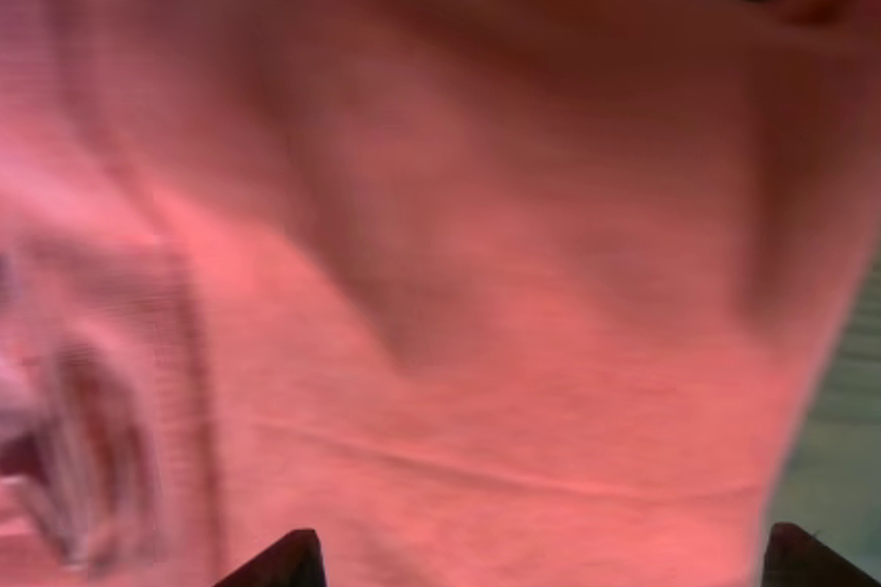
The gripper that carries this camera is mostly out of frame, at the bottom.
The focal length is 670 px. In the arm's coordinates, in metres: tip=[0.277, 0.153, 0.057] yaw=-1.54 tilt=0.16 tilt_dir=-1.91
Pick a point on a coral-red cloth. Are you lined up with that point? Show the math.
Coral-red cloth: pixel (385, 248)
Where the gripper would land: (511, 432)
Gap right in the image: about -0.021 m
Gap up in the image: about 0.035 m
Image right, in the arm's axes = (cos(yaw), sin(yaw)) = (cos(-1.54), sin(-1.54)) = (0.031, -1.000)
Image up, in the arm's axes = (-sin(yaw), cos(yaw)) = (1.000, 0.031)
Move = gap right * image right + gap up * image up = -0.021 * (0.031, -1.000) + 0.035 * (1.000, 0.031) = (0.034, 0.022) m
New position = tip + move = (0.277, 0.153) + (0.034, 0.022) = (0.311, 0.175) m
Length of the move = sqrt(0.034^2 + 0.022^2) = 0.040 m
Lined up (within 0.02 m)? 0.040 >= 0.02, so no
